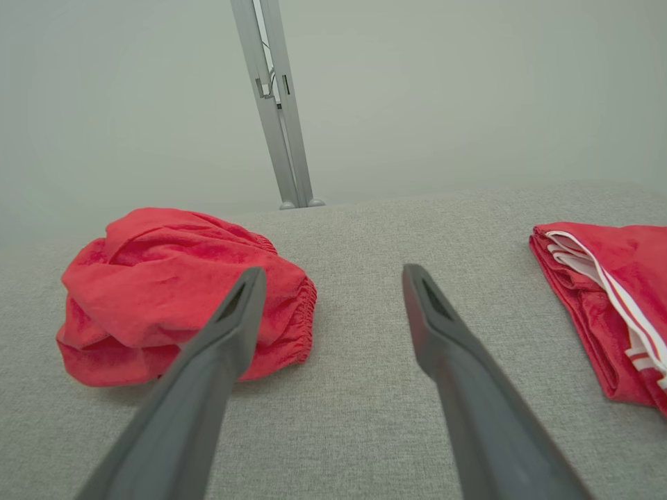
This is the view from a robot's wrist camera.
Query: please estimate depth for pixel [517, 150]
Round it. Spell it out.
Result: seventy centimetres
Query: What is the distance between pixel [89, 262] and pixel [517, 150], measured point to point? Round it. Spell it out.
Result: seventy-five centimetres
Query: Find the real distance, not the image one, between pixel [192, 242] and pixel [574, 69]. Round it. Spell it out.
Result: seventy-three centimetres
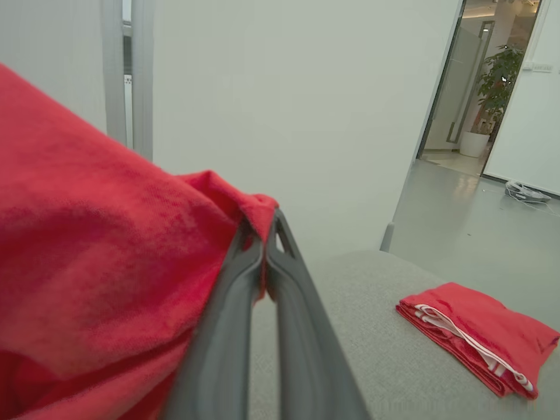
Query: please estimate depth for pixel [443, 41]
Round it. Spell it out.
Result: ninety-seven centimetres
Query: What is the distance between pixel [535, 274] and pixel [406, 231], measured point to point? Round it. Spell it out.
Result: seventy-one centimetres
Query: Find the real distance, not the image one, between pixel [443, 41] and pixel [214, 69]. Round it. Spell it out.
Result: eighty-four centimetres
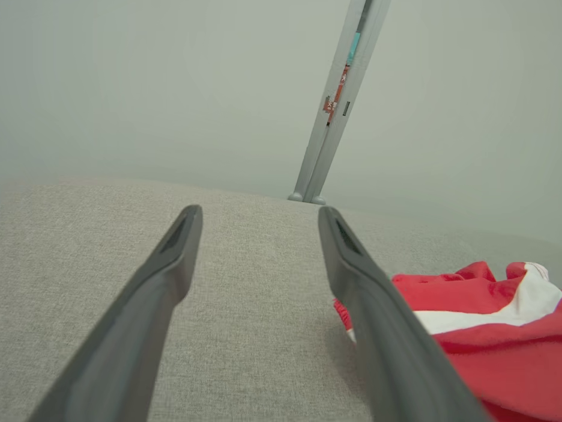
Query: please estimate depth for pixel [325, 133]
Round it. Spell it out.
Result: seventy-four centimetres
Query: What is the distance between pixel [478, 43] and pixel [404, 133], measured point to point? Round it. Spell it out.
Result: twenty-four centimetres
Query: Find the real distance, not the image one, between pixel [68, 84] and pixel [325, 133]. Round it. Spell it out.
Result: sixty-one centimetres
